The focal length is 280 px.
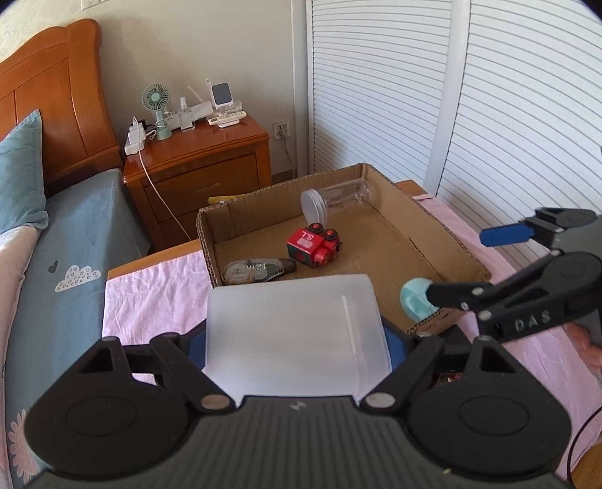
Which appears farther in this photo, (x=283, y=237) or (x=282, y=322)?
(x=283, y=237)

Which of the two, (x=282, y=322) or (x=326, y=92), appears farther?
(x=326, y=92)

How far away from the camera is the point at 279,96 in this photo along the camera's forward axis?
1141 millimetres

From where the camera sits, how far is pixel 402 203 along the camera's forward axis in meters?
0.343

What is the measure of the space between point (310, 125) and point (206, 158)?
0.668 metres

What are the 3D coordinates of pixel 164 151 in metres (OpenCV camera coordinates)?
(-0.426, -0.326, 0.789)

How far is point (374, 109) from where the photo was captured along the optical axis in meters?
0.811

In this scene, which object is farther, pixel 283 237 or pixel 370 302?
pixel 283 237

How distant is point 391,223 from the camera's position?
382 millimetres

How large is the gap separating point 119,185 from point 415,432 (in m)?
0.922

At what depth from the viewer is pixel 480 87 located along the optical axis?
410mm

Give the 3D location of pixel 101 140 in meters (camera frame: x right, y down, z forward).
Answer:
(-0.673, -0.386, 0.734)

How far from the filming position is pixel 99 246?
1.755 ft

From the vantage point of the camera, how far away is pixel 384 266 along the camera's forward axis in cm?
32.7

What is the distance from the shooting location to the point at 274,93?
112.0 centimetres

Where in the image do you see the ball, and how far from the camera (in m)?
(414,302), 0.271 m

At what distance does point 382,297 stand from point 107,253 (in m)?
0.572

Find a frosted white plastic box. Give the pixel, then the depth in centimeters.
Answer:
[296,301], 12.8 centimeters

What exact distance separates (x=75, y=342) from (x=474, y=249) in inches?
26.58
